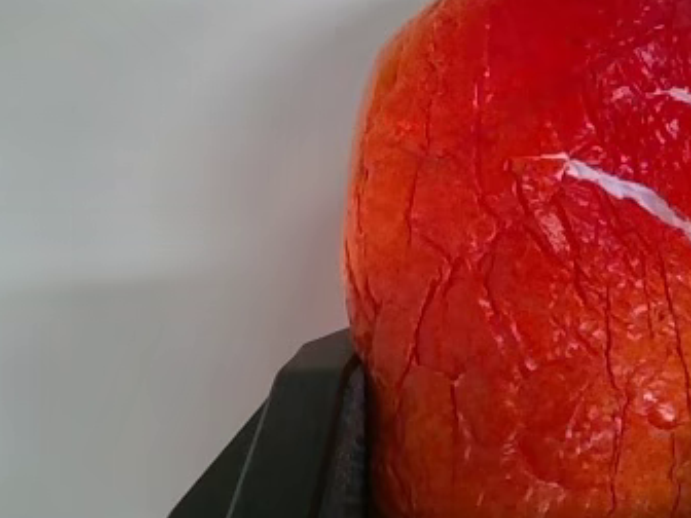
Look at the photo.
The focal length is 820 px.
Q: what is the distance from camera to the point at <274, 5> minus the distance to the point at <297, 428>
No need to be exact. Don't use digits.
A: five centimetres
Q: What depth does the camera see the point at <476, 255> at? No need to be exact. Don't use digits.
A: seven centimetres
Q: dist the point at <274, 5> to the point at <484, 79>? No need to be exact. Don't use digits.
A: five centimetres
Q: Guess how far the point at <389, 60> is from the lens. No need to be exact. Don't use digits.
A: nine centimetres
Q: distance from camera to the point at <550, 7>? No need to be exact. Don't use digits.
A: eight centimetres
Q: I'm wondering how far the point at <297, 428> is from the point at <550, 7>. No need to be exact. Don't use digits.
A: five centimetres
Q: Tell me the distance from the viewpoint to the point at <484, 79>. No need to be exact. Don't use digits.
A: eight centimetres
